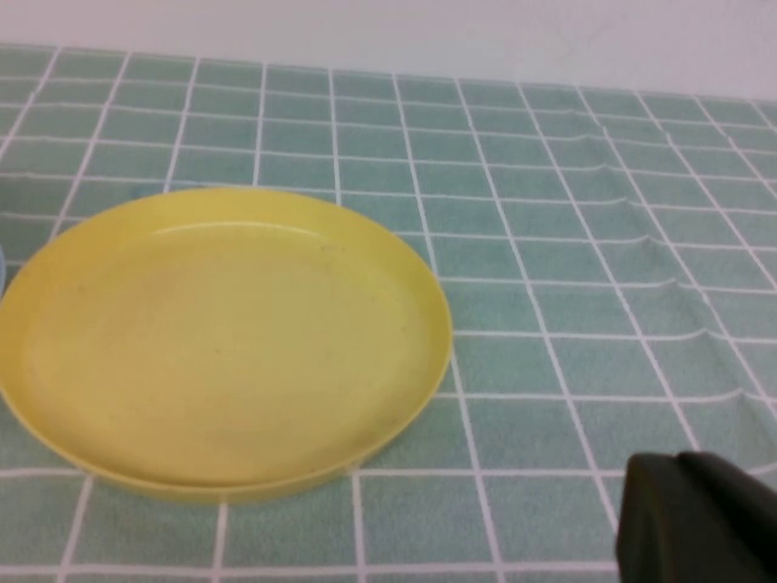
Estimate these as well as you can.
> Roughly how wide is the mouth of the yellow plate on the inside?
18.2 centimeters
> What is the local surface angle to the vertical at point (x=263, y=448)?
89°
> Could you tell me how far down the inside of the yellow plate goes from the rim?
1.5 centimeters
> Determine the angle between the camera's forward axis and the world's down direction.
50°
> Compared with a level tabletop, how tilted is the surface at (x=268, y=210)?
47°
